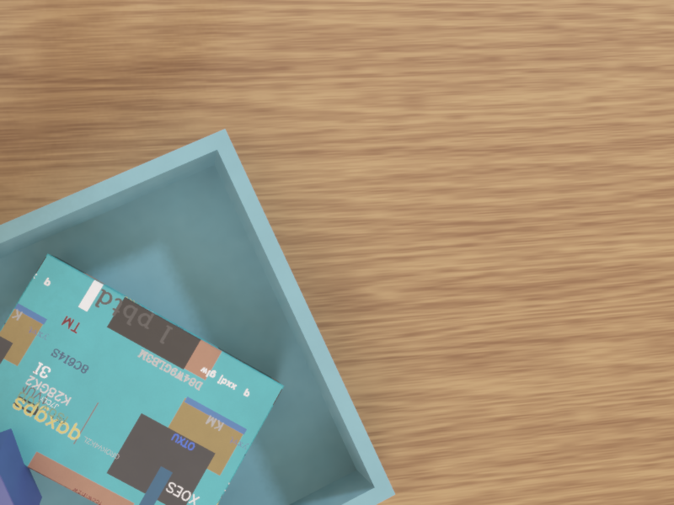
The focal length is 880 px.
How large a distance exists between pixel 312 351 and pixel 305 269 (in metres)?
0.099

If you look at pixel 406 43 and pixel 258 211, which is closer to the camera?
pixel 258 211

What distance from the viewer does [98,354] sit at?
0.645 metres

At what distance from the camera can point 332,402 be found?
67.0 centimetres

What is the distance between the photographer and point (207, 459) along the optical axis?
0.653 metres

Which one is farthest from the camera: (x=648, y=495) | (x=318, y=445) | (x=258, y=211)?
(x=648, y=495)

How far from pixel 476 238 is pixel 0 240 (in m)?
0.382

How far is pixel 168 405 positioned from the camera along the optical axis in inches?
25.63

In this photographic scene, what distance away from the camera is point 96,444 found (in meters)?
0.641

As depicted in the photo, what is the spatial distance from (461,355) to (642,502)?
0.207 metres

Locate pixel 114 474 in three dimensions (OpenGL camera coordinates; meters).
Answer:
(-0.163, -0.162, -0.641)

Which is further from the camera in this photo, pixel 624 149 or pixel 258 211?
pixel 624 149

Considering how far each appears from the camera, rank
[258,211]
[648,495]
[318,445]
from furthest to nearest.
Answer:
[648,495] → [318,445] → [258,211]

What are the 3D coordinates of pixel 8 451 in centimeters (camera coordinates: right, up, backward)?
(-22.8, -13.8, -61.0)

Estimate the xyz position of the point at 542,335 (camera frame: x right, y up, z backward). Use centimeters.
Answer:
(17.7, -7.2, -75.9)

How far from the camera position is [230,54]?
730mm

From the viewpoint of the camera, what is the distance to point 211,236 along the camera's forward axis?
71.5 centimetres

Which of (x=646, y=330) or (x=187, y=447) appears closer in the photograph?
(x=187, y=447)

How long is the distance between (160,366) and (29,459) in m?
0.113

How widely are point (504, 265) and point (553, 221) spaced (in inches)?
2.34

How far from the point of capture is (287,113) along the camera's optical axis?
0.734 metres

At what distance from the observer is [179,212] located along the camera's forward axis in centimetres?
71.2

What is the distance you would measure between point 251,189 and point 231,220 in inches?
2.94
